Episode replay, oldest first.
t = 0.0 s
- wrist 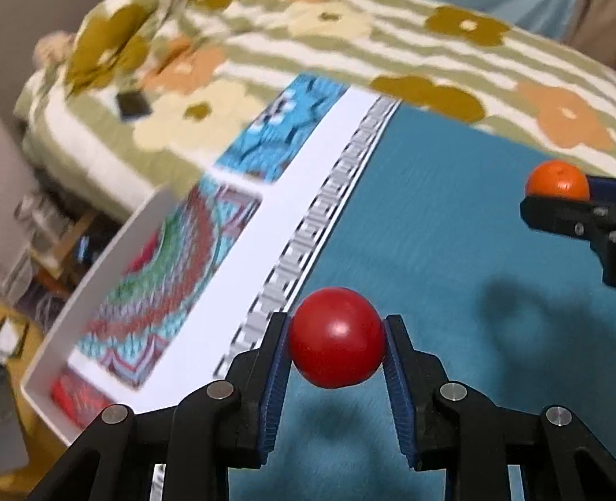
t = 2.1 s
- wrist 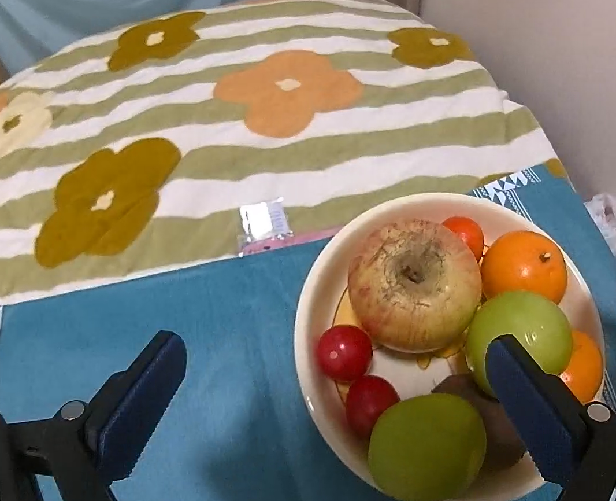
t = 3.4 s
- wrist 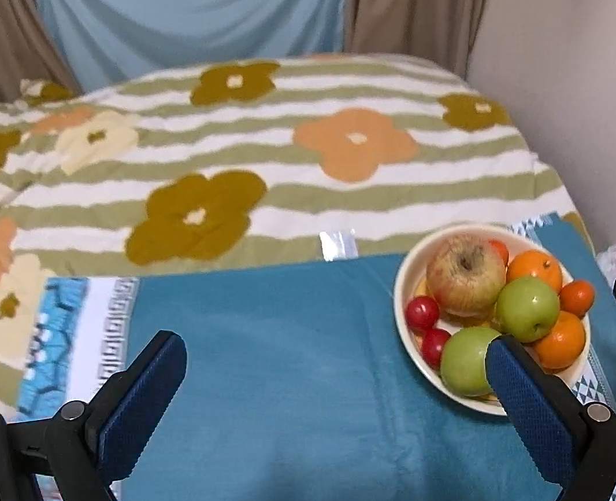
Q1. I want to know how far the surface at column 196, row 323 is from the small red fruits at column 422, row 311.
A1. 20.2 centimetres

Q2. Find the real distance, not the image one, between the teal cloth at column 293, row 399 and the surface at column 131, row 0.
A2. 149.7 centimetres

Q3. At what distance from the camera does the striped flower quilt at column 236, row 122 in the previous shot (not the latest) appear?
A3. 59.1 centimetres

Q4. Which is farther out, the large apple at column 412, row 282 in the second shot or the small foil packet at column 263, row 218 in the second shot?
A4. the small foil packet

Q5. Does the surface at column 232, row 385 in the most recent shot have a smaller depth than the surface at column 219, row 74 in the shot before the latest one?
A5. yes

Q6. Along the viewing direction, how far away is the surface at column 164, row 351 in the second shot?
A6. 9.7 centimetres

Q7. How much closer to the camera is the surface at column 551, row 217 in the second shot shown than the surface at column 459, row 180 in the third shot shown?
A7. 45.4 centimetres

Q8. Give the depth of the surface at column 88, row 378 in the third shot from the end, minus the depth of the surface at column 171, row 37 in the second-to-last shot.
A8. -55.3 centimetres

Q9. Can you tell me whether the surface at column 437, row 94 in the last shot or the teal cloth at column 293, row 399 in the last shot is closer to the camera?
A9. the teal cloth at column 293, row 399 in the last shot

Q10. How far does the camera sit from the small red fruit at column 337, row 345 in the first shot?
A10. 10.1 centimetres

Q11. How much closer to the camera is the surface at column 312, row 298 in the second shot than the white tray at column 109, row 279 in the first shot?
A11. 4.2 centimetres

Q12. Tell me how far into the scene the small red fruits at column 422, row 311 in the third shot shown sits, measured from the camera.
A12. 28.1 centimetres

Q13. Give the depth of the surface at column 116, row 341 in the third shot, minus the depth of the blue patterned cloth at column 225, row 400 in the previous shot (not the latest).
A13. 10.7 centimetres

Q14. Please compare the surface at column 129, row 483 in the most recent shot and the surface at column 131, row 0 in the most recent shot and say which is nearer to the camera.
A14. the surface at column 129, row 483 in the most recent shot

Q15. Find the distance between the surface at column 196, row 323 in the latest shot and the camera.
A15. 31.8 centimetres

